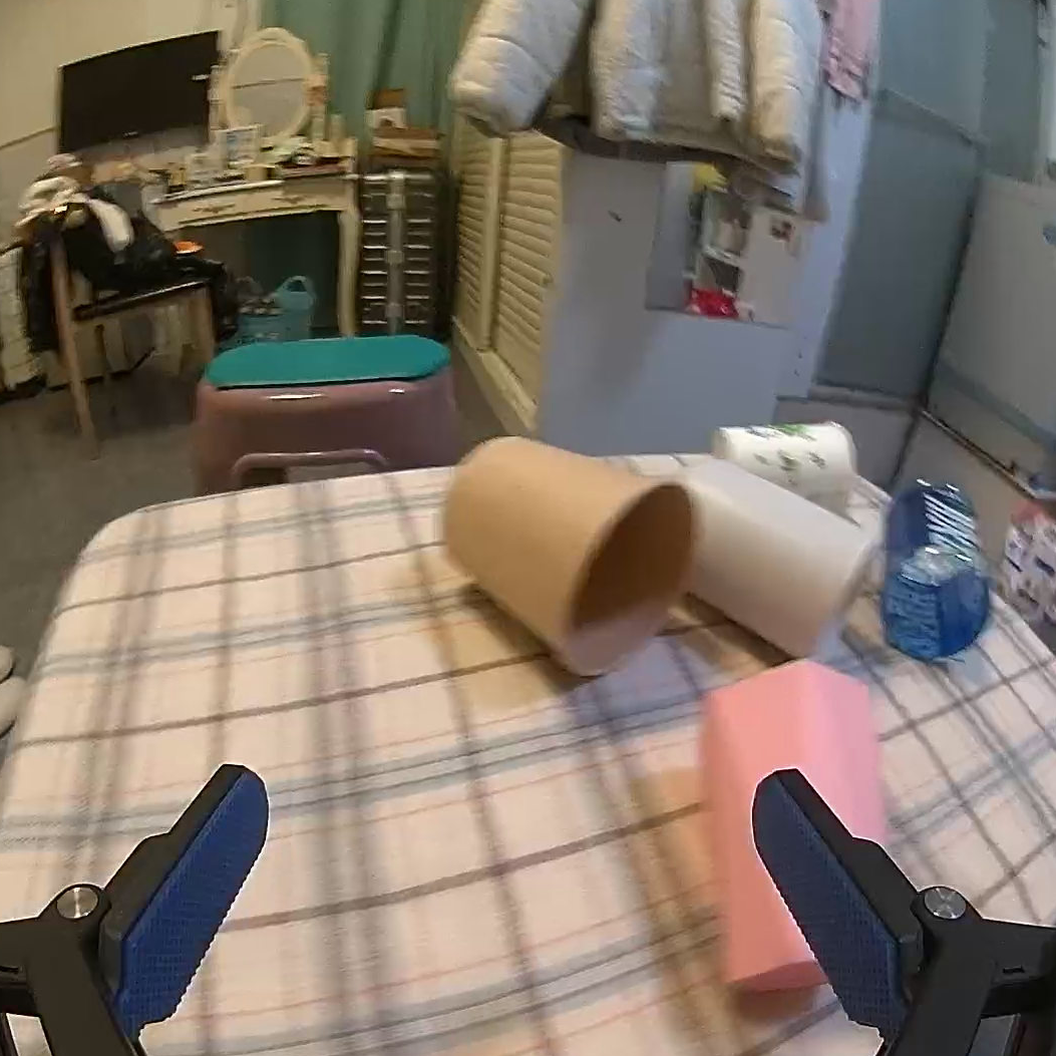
Q1. Which way along the image's horizontal axis does the stool at [378, 395] need to go to meet the brown paper cup at [579, 545]? Reply with left or right.
A1. Right.

Q2. In comparison to the stool at [378, 395], how is the brown paper cup at [579, 545] placed relative to the camera: farther or closer?
A2. Closer.

Q3. Considering the gripper fingers open to 3.1cm, is the brown paper cup at [579, 545] too wide to fit between them?
A3. Yep.

